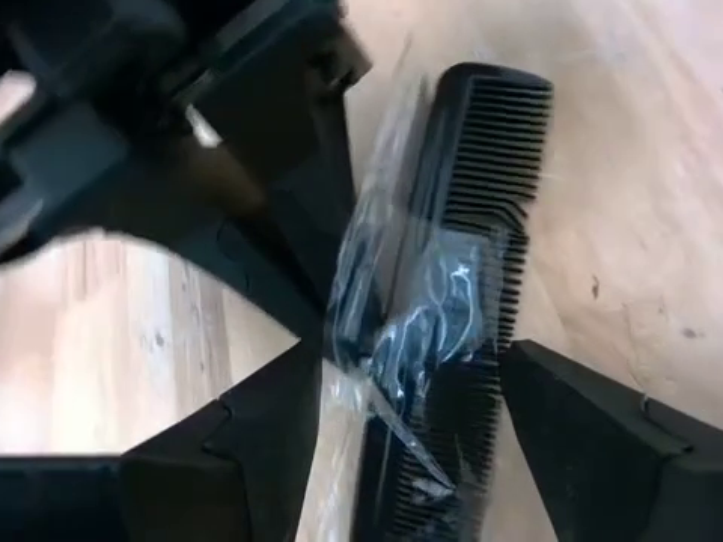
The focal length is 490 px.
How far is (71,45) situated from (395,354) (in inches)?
3.49

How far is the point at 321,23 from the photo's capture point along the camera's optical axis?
0.340ft

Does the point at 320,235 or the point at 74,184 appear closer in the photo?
the point at 74,184

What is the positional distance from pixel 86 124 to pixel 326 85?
0.054 metres

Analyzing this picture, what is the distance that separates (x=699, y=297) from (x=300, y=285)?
0.090 meters

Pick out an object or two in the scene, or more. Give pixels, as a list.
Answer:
- black plastic comb (482, 151)

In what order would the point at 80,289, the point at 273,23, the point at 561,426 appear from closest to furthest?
1. the point at 561,426
2. the point at 273,23
3. the point at 80,289

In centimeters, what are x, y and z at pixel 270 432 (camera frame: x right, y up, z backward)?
(-1.3, -2.3, -6.9)

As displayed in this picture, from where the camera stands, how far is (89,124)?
10.0 cm

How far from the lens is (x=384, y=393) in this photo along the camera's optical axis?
0.352 feet

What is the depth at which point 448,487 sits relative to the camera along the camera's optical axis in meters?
0.105

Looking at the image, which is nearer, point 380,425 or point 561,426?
point 561,426

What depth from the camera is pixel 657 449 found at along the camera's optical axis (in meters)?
0.060

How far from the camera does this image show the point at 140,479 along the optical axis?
0.038 m

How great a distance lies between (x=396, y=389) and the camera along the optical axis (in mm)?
107

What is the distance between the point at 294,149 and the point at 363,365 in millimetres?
55

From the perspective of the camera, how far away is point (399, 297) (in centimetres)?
11.1

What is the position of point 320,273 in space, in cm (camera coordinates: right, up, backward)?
(-1.0, -0.1, -12.3)
